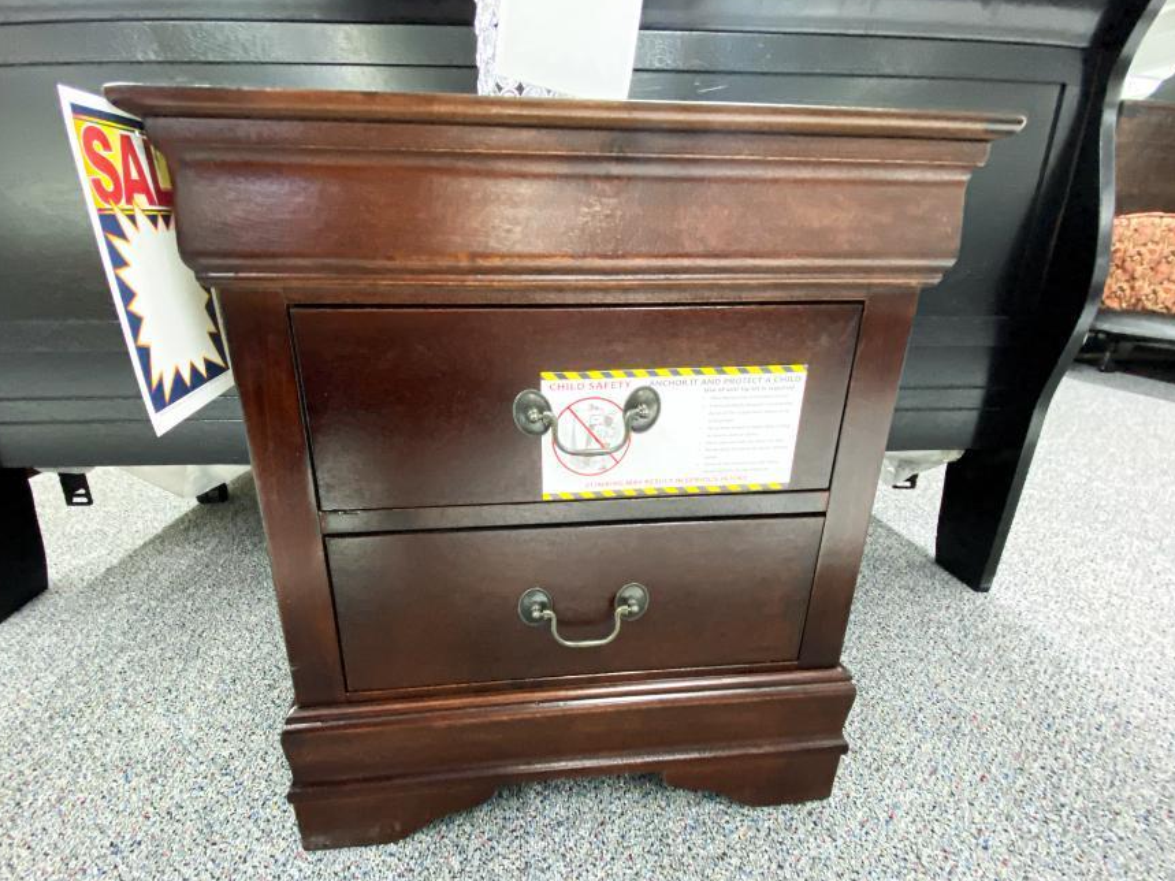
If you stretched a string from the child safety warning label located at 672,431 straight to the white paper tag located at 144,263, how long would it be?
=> 38.0 cm
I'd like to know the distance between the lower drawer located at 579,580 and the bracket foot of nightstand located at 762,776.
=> 26.1 cm
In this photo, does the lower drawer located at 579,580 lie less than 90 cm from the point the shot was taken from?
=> yes
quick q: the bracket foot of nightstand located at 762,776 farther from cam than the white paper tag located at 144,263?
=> yes
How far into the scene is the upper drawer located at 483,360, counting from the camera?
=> 49.3 cm
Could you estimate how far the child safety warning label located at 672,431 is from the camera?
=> 52.2 cm
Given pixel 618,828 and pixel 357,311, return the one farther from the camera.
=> pixel 618,828
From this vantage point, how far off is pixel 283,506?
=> 51.1 cm
